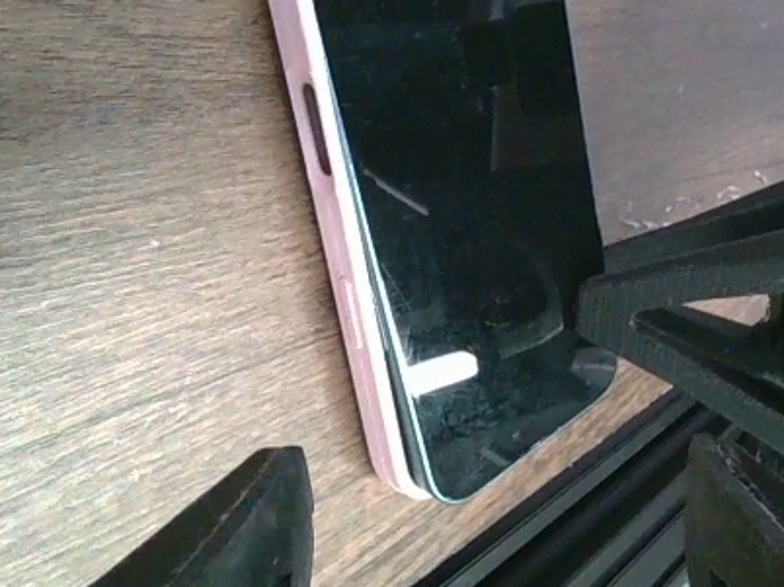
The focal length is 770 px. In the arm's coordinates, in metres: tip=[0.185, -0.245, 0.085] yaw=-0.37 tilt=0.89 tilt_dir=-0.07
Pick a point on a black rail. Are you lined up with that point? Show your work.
Black rail: pixel (525, 556)
Going straight down, the gripper lands at: (180, 344)
Gap right in the image ~ 0.116 m
Gap up in the image ~ -0.115 m
Image right, in the arm's axes = (cos(yaw), sin(yaw)) = (cos(-0.37), sin(-0.37)) = (0.932, -0.362)
Image up, in the arm's axes = (-sin(yaw), cos(yaw)) = (0.362, 0.932)
Move = gap right * image right + gap up * image up = 0.116 * (0.932, -0.362) + (-0.115) * (0.362, 0.932) = (0.066, -0.149) m
Target = tip + move = (0.185, -0.245) + (0.066, -0.149) = (0.251, -0.394) m
Distance to move = sqrt(0.066**2 + (-0.149)**2) = 0.163 m
Lined up (within 0.02 m)? 0.163 >= 0.02, so no
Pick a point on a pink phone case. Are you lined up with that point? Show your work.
Pink phone case: pixel (297, 28)
Going straight down, the gripper lands at: (180, 344)
Gap right in the image ~ 0.023 m
Gap up in the image ~ 0.059 m
Image right, in the arm's axes = (cos(yaw), sin(yaw)) = (cos(-0.37), sin(-0.37)) = (0.932, -0.362)
Image up, in the arm's axes = (-sin(yaw), cos(yaw)) = (0.362, 0.932)
Move = gap right * image right + gap up * image up = 0.023 * (0.932, -0.362) + 0.059 * (0.362, 0.932) = (0.043, 0.047) m
Target = tip + move = (0.185, -0.245) + (0.043, 0.047) = (0.228, -0.198) m
Distance to move = sqrt(0.043**2 + 0.047**2) = 0.064 m
Lined up (within 0.02 m)? 0.064 >= 0.02, so no
